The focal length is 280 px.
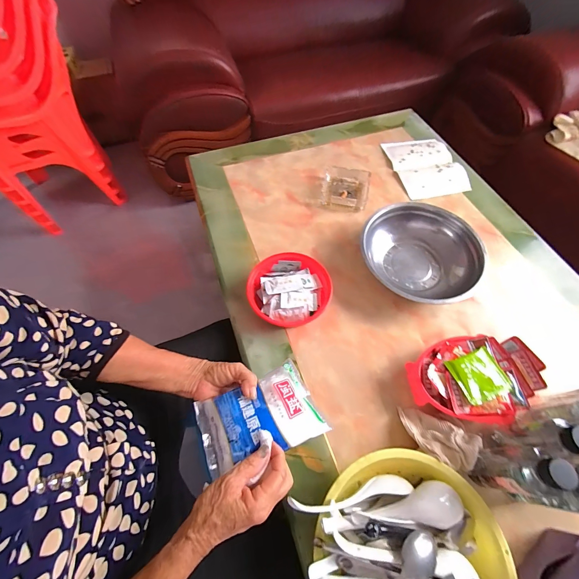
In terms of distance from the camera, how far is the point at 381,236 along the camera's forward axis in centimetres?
68.0

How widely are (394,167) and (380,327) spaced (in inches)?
20.47

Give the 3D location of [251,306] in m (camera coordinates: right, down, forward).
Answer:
(-0.077, 0.034, 0.580)

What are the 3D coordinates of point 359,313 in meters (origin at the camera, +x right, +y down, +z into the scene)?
(0.149, 0.051, 0.610)

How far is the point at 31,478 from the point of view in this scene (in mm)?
217

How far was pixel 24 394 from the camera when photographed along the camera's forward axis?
23.4cm

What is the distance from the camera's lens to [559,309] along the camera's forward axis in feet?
2.124

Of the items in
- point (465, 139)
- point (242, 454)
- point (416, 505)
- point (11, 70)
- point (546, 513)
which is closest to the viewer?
point (242, 454)

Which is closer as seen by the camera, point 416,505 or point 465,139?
point 416,505

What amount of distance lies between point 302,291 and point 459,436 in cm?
36.0

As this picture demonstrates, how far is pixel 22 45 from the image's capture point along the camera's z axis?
0.933 metres

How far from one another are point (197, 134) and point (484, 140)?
4.000ft

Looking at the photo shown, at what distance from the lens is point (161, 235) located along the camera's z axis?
4.792 feet

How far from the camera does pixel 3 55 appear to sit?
92.1cm

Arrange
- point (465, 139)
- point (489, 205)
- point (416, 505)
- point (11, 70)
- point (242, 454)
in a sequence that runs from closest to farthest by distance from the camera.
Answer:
point (242, 454) < point (416, 505) < point (489, 205) < point (11, 70) < point (465, 139)

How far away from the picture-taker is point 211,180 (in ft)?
2.679

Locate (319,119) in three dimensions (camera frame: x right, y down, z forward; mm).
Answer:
(134, -753, 1258)

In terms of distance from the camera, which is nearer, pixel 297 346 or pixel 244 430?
pixel 244 430

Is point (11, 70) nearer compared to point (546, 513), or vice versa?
point (546, 513)

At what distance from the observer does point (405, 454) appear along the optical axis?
0.429 m

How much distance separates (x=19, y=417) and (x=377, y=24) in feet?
6.732

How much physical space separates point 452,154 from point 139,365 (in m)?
0.979

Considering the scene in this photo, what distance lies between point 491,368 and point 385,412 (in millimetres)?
200
